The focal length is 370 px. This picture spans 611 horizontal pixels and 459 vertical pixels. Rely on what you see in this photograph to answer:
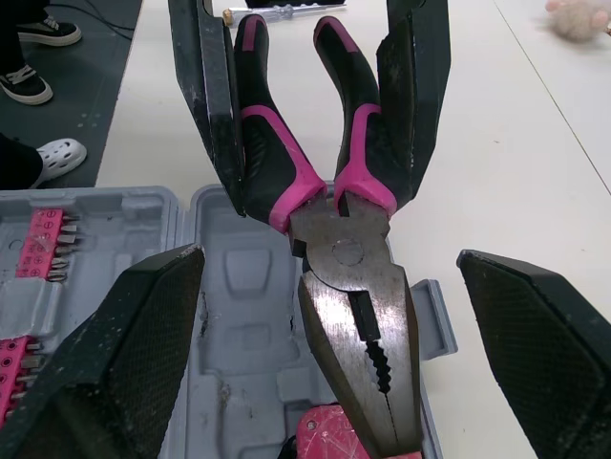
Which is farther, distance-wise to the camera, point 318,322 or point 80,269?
point 80,269

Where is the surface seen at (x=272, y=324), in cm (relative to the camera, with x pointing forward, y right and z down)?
(20.7, -2.0, 5.2)

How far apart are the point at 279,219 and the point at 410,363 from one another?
48 millimetres

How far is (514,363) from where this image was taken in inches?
3.09

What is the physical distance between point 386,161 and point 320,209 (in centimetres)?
2.5

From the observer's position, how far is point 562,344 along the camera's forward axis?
0.206 ft

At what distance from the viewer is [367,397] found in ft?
0.241

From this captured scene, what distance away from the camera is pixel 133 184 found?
0.854 ft

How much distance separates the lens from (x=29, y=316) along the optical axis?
0.185 m

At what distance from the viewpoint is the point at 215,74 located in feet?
0.292

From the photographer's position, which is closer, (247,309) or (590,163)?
(247,309)

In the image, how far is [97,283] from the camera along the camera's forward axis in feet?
0.688

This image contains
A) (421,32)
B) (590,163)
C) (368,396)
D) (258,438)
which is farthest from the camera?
(590,163)

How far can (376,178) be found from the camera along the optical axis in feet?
0.336

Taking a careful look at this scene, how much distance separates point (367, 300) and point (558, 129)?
1.138 feet

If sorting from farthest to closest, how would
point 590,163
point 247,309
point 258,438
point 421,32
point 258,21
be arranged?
point 590,163 > point 247,309 > point 258,438 > point 258,21 > point 421,32

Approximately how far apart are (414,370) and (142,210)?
202 millimetres

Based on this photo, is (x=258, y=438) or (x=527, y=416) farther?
(x=258, y=438)

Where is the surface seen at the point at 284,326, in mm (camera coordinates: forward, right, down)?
(207, -13, 54)

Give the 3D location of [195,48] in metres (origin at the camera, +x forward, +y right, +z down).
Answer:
(0.089, -0.027, -0.044)

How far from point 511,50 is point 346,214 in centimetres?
40.7

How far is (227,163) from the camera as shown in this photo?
0.319ft

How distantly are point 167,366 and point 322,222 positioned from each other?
4.9cm
